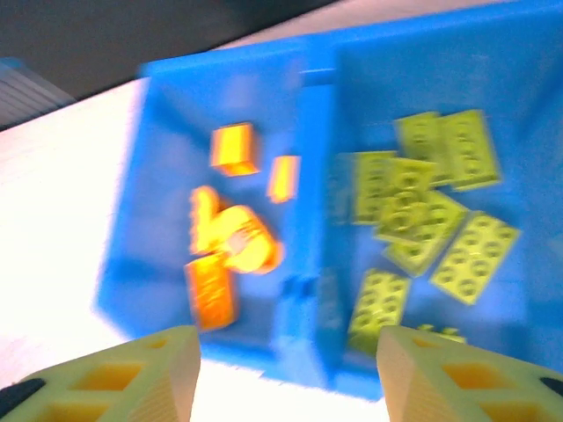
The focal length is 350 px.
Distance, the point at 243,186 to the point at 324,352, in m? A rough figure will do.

0.19 metres.

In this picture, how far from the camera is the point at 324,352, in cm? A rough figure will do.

21 centimetres.

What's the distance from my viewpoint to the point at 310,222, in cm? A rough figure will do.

20 centimetres.

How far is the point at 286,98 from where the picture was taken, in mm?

287 millimetres.

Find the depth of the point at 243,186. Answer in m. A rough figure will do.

0.35 metres.

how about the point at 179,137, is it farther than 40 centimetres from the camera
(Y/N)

N.

